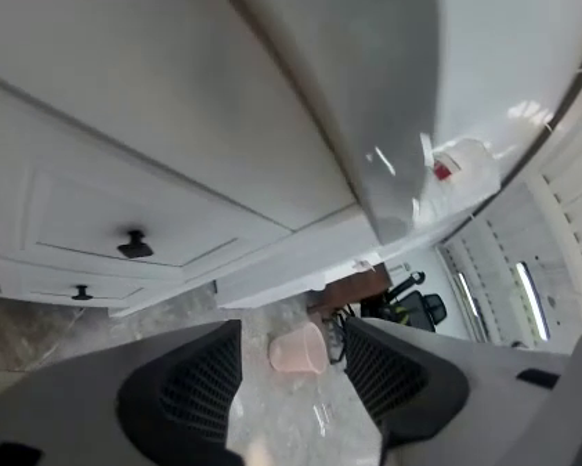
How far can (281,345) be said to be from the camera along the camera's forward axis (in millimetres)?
1084

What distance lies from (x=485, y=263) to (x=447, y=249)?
1759 mm

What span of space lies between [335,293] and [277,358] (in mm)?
808

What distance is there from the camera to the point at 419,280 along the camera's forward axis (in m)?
2.27

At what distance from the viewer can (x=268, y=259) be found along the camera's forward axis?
871 millimetres

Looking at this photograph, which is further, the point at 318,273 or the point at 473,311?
the point at 473,311

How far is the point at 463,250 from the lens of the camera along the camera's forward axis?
4355 millimetres

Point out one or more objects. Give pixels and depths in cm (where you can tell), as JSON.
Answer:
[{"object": "far-off pink bucket", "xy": [300, 349], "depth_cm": 99.5}, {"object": "drawer", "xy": [101, 212]}]

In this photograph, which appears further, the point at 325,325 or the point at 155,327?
the point at 325,325

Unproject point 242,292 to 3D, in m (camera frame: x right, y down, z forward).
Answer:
(-0.210, 0.261, 0.888)

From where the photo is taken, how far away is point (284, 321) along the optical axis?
1.40 metres

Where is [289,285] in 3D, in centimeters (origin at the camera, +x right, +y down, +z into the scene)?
(-0.6, 21.8, 85.5)

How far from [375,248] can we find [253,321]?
806mm

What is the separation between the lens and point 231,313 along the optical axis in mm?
1024

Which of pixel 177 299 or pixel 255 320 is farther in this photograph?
pixel 255 320

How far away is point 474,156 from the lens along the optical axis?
602 mm

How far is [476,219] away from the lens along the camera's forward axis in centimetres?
328.3

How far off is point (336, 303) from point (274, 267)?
106.1cm
